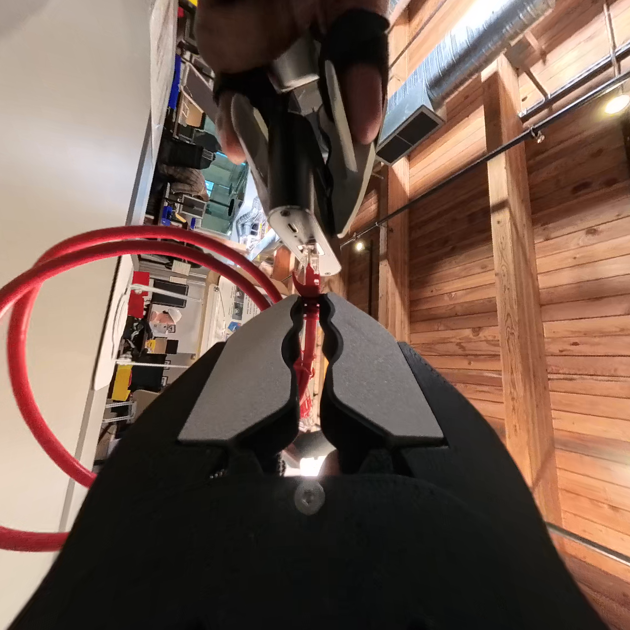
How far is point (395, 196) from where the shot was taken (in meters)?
3.292

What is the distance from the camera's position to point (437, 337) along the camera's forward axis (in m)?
2.797

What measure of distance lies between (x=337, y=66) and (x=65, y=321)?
279mm

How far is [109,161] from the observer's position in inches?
10.81

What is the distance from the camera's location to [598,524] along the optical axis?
1.637m

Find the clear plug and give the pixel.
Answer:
[308, 255]

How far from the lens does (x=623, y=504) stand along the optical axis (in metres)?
1.561

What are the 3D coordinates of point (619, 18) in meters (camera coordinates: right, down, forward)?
(2.206, -2.145, 1.912)

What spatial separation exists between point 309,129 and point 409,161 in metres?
4.119

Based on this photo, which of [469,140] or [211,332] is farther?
[469,140]

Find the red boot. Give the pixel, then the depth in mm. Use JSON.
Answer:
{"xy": [308, 289], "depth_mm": 128}

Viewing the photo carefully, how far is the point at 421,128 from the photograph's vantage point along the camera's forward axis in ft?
8.186

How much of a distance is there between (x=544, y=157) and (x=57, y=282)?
10.394 feet

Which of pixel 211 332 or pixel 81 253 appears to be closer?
pixel 81 253

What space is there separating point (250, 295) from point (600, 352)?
251.2cm

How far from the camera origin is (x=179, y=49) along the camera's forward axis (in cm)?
201.0

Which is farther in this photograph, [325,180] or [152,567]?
[325,180]

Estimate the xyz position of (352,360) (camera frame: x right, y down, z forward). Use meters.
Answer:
(0.012, 0.015, 0.087)

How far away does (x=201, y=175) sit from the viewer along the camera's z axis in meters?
3.615

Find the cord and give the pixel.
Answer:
(51, 272)
